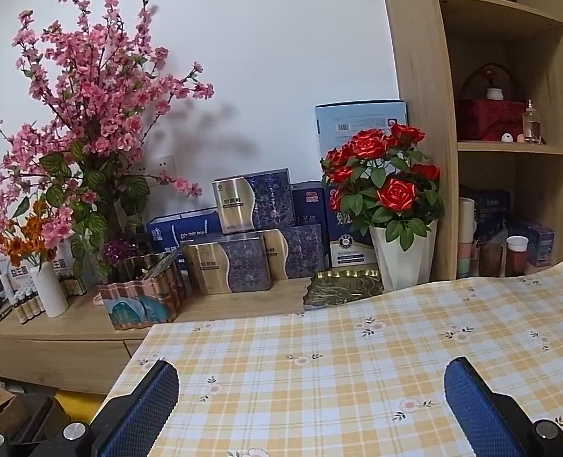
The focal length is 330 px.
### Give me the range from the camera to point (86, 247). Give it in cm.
Roughly 101.4 centimetres.

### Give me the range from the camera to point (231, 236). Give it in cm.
Roughly 93.9 centimetres.

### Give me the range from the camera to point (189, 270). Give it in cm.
Roughly 100.4 centimetres.

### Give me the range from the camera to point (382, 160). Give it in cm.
Roughly 66.1 centimetres.

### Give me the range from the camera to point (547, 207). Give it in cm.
Roughly 78.2 centimetres.

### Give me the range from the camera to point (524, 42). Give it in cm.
Roughly 71.3 centimetres.

